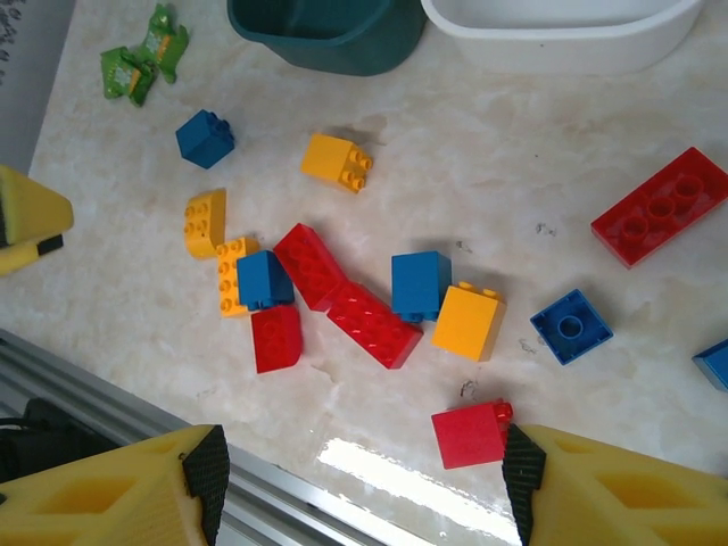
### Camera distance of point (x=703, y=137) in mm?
253 millimeters

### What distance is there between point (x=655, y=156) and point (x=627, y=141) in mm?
18 millimeters

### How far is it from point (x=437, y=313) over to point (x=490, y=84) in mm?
170 millimeters

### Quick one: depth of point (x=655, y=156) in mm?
263 millimeters

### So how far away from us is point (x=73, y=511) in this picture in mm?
67 millimeters

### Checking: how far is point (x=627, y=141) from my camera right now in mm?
271 millimeters

